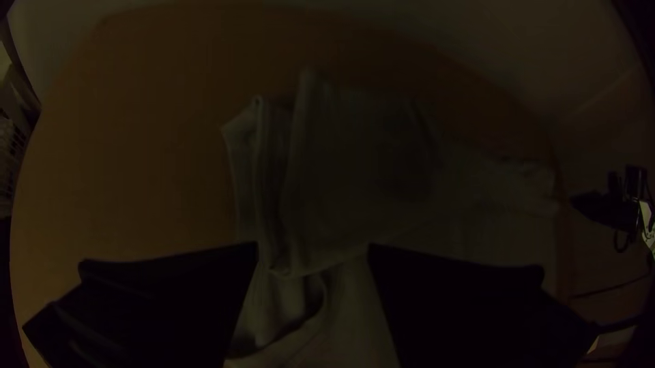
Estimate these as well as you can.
Who's closer to the camera, pixel column 337, row 13 or pixel column 194, row 22?
A) pixel column 194, row 22 B) pixel column 337, row 13
A
distance camera pixel column 194, row 123
A) 366 mm B) 59 mm C) 199 mm D) 108 mm
C
whether pixel column 404, row 63 is farther from the viewer than pixel column 267, row 33
A) Yes B) No
A
I need to know which is nearer the camera, pixel column 171, row 114 or pixel column 311, row 303.
A) pixel column 171, row 114 B) pixel column 311, row 303
B
Determine the distance from pixel column 267, row 33 to pixel column 194, row 22.
A) 121 mm B) 14 mm C) 60 mm D) 29 mm
A
